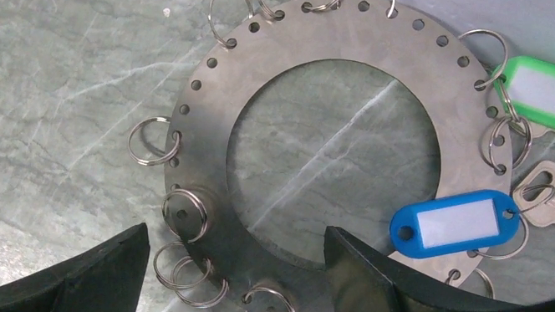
* **the green key vs the blue tag closer to fingers:** blue tag
